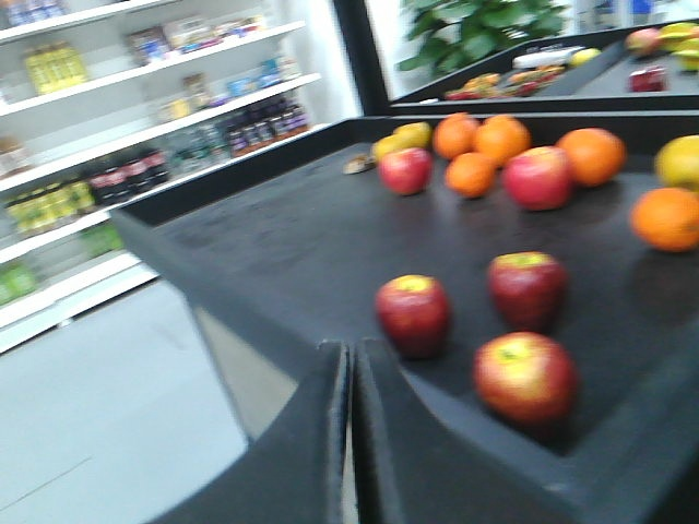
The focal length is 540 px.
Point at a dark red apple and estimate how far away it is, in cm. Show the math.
Location: (413, 308)
Edge pixels: (413, 275), (413, 358)
Apparent size = 358 − 275 = 83 px
Physical size ≈ 8.5 cm
Depth = focal length × physical size / apparent size = 540 × 8.5 / 83 = 55.3 cm
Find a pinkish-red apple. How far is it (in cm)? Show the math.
Location: (537, 177)
Edge pixels: (535, 148), (540, 210)
Apparent size = √((540 − 535)² + (210 − 148)²) = 62 px
Physical size ≈ 9.3 cm
Depth = focal length × physical size / apparent size = 540 × 9.3 / 62 = 81.0 cm
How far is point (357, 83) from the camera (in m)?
1.51
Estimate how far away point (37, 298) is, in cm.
267.1
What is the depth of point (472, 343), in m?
0.57
